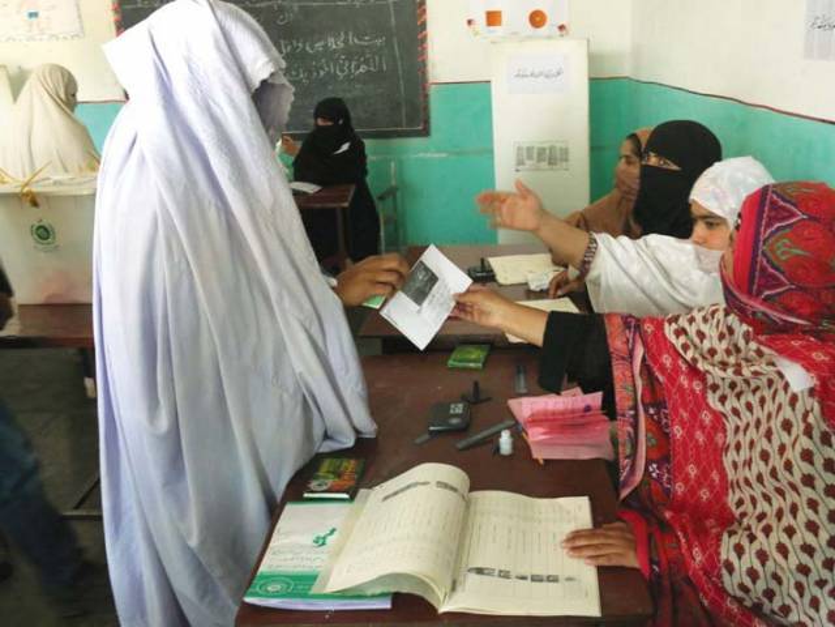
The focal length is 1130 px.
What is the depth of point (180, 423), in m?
1.953
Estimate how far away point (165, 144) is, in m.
1.897
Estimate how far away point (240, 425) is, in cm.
196.4
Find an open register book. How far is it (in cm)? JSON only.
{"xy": [465, 547], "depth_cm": 178.2}
